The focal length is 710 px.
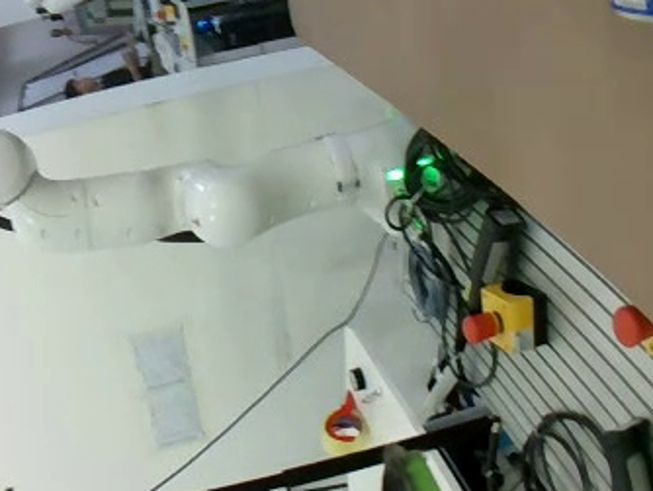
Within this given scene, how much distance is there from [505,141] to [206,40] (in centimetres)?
332.0

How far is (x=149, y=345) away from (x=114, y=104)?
884 mm

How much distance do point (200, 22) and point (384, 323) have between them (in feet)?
9.51

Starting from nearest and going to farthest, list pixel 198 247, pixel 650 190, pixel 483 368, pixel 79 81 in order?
pixel 650 190 < pixel 483 368 < pixel 198 247 < pixel 79 81

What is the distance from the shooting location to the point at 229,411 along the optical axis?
2714 mm

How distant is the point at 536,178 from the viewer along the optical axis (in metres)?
0.61

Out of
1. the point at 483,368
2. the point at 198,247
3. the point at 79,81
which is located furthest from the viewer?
the point at 79,81

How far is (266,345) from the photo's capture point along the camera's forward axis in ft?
8.55

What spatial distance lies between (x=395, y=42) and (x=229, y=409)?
2.15 meters

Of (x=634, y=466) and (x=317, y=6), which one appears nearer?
(x=634, y=466)

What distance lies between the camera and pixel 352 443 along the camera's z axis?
1.49 meters

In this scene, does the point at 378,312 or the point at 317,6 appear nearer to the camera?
the point at 317,6

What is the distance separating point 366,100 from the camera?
221.3 cm

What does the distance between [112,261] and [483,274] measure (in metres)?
1.55

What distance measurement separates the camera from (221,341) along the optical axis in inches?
99.25

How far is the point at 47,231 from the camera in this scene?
36.94 inches

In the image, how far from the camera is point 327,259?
2511mm

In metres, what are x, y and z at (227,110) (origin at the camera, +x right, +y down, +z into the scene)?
(-0.288, -0.406, 2.067)

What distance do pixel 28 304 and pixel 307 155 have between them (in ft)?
4.95

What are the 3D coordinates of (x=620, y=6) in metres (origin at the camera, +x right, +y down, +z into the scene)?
(0.178, -0.140, 0.378)

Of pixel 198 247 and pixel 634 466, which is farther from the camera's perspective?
pixel 198 247

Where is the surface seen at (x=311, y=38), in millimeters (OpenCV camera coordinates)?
(-17, -327, 1081)

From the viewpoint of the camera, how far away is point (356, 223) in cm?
248.5
